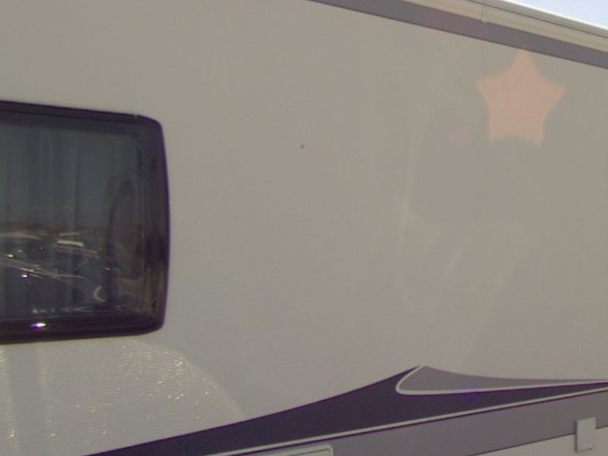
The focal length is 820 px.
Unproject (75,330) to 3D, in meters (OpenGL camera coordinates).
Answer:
(-0.60, -0.27, -2.35)

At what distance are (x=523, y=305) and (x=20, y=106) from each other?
1962 mm

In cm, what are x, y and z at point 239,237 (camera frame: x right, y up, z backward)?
(-20, -3, -275)

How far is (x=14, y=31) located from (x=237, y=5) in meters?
0.66

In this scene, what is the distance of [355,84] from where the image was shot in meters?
2.84

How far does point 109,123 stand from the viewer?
2419 mm

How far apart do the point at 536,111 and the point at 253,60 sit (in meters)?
1.29

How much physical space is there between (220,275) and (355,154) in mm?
596

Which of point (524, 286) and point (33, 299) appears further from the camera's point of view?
point (524, 286)

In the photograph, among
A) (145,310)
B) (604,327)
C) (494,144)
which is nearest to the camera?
(145,310)

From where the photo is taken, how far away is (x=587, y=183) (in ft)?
11.3

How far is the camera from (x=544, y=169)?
3323mm

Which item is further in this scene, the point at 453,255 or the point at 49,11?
the point at 453,255

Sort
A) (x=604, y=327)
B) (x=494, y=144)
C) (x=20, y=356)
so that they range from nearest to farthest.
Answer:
(x=20, y=356) < (x=494, y=144) < (x=604, y=327)

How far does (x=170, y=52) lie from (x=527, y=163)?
4.96ft

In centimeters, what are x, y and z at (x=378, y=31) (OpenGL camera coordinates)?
(27, 66, -290)

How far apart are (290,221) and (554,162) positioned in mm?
1248

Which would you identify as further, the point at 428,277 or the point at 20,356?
the point at 428,277

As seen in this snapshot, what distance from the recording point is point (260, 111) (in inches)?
105

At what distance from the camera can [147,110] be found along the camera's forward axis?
2.47m

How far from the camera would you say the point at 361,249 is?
2.86m

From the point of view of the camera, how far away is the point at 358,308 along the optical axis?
110 inches

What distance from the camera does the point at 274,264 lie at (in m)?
2.79
